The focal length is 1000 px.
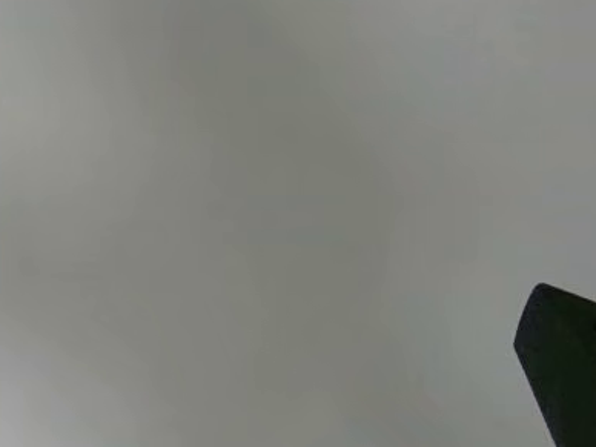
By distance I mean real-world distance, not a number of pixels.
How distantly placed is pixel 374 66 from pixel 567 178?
2.74 inches

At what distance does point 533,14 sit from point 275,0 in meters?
0.080

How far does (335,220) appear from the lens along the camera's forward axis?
30.9cm

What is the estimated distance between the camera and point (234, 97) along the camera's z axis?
30.1cm

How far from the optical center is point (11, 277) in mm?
276

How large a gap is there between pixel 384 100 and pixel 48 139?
100 mm

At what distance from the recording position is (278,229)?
303 mm

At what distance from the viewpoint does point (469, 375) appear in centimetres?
32.0

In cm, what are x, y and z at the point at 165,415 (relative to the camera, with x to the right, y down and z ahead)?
(-3.8, 5.5, 28.8)

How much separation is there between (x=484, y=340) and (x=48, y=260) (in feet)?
0.441

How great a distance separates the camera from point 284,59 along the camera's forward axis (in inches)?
12.08

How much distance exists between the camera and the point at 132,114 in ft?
0.954

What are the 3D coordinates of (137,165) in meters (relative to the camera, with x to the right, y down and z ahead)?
(-0.046, -0.017, 0.290)

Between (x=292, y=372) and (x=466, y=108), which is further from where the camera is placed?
(x=466, y=108)

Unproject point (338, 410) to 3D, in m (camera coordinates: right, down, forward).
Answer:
(0.011, 0.056, 0.305)

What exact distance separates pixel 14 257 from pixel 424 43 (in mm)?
137

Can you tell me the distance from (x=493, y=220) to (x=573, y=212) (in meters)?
0.026

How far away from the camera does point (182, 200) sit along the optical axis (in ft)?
0.964

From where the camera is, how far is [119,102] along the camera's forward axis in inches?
11.41
